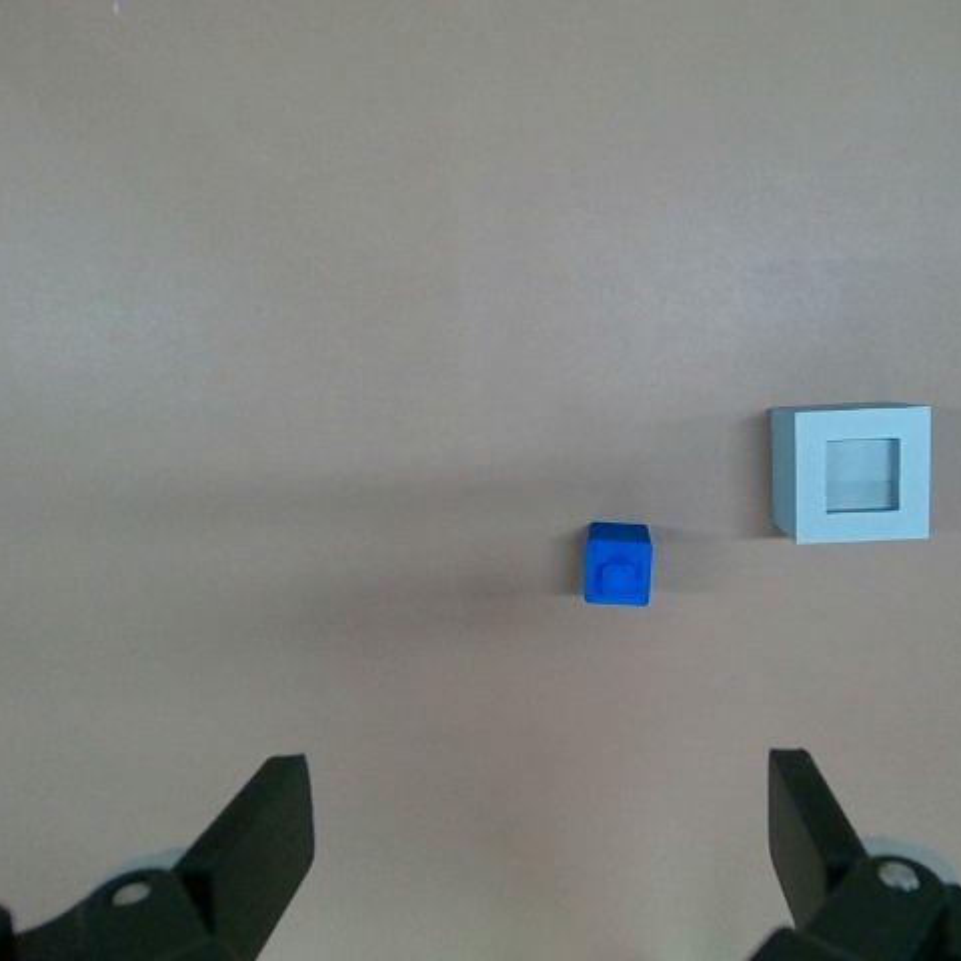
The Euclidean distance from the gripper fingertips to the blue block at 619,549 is 0.386 meters.
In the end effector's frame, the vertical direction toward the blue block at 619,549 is down.
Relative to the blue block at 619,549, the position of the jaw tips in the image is lower.
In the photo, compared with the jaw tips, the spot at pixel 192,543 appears higher.
